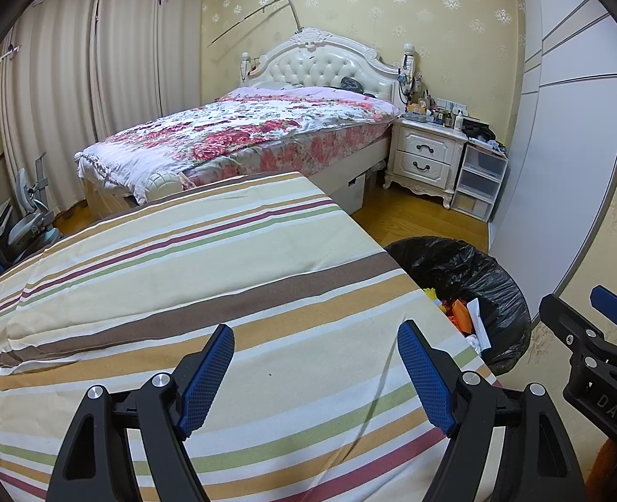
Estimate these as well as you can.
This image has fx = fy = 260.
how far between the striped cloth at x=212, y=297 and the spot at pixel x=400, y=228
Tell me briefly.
Roughly 139 centimeters in a straight line.
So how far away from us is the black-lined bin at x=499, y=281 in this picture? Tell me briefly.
About 35 centimeters from the camera.
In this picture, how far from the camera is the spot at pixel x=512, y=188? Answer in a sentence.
It's about 110 centimeters away.
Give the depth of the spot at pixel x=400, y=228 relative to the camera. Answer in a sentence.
I'd estimate 145 centimeters.
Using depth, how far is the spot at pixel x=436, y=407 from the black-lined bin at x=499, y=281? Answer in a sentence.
It's about 40 centimeters.
